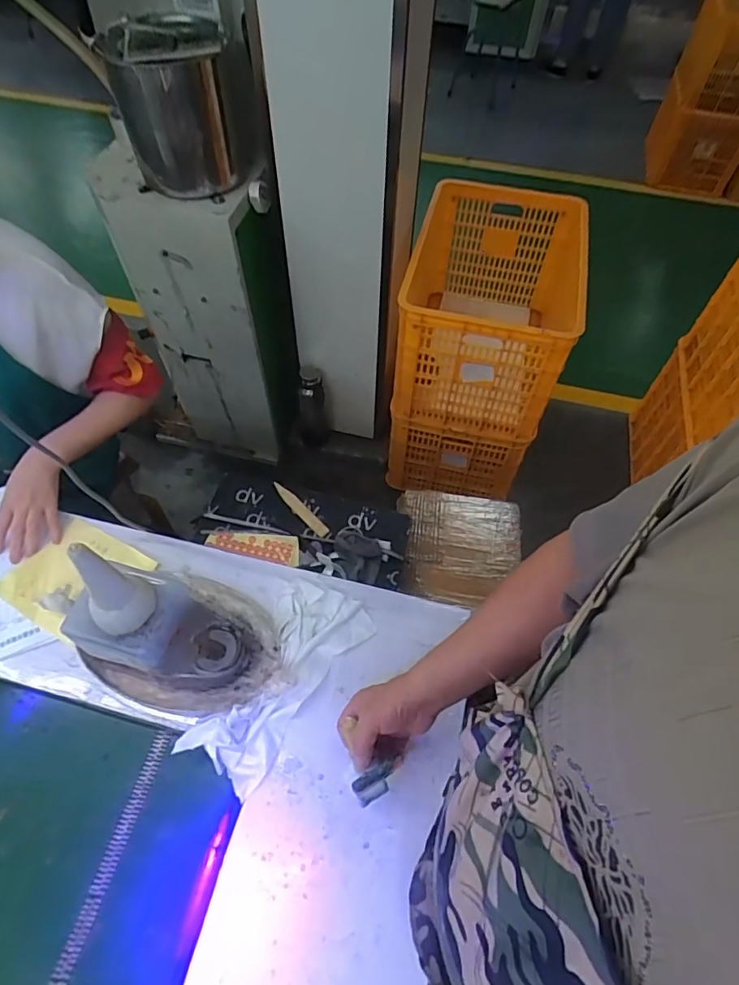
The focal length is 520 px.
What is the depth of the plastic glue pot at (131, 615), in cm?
62.1
